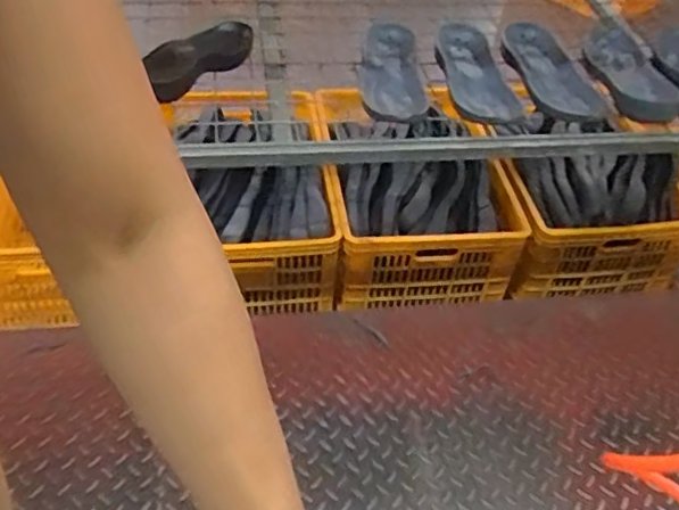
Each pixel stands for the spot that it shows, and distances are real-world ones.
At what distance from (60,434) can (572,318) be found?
0.95m

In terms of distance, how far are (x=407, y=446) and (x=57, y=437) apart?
22.31 inches

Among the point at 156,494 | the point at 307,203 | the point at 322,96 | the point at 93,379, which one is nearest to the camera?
the point at 156,494

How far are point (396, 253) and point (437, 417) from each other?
1.733ft

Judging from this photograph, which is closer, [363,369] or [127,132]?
[127,132]

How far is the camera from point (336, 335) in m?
1.29

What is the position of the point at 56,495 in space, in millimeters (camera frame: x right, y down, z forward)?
(-427, 363, 1037)

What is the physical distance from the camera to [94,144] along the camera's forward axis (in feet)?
0.91

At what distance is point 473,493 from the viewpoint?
42.67 inches

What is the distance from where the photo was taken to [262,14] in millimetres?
1418

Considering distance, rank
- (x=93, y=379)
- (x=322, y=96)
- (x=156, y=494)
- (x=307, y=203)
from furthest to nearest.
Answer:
(x=322, y=96) > (x=307, y=203) > (x=93, y=379) > (x=156, y=494)

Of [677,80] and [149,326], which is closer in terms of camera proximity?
[149,326]

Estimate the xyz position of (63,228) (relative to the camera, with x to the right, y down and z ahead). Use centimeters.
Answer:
(-11.5, -1.1, 28.6)

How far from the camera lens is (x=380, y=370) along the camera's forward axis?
4.019 feet

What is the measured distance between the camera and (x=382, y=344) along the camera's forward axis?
1.27 meters

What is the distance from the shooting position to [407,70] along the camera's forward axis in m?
1.27

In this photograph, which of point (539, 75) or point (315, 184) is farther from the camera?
point (315, 184)

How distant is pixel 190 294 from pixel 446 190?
143.5 cm

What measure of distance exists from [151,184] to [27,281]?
1.45 meters

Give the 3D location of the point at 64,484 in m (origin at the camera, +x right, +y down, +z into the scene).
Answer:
(-0.421, 0.351, 1.052)

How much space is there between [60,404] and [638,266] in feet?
4.71

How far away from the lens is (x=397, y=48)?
1.28 meters

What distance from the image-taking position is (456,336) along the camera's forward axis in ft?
4.24
